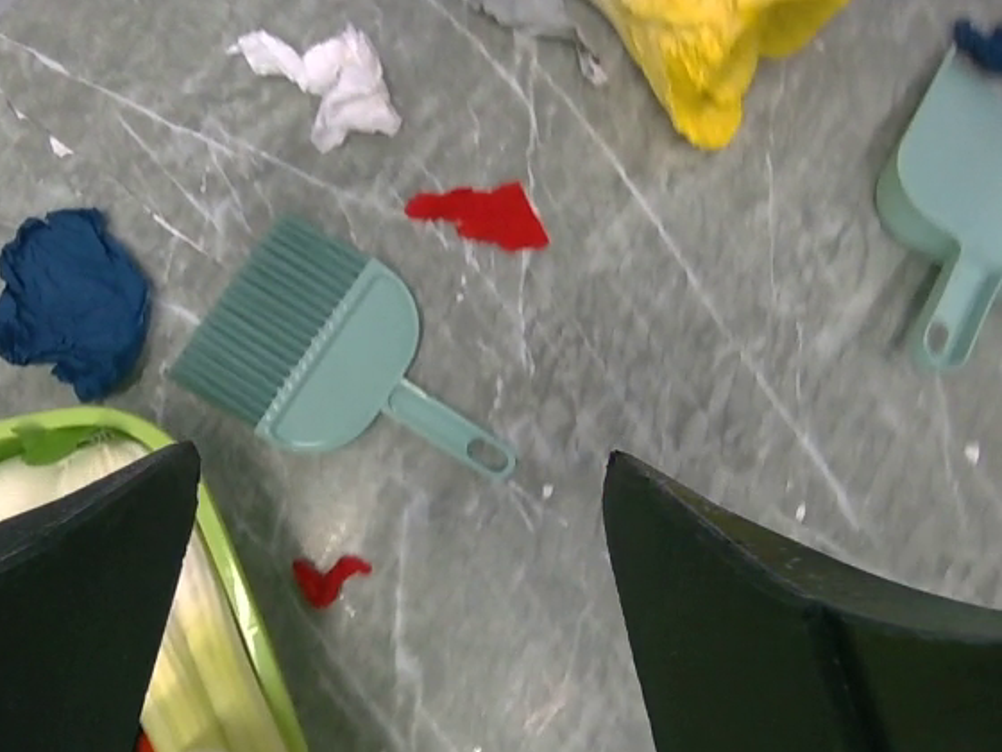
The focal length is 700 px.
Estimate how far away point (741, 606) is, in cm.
8.2
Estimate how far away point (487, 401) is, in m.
0.400
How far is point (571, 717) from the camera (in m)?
0.372
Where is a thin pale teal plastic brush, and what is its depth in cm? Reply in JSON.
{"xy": [305, 351], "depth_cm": 40.0}
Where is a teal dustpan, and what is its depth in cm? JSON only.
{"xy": [940, 183], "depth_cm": 39.5}
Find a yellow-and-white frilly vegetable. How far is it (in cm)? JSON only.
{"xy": [698, 17], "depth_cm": 35.0}
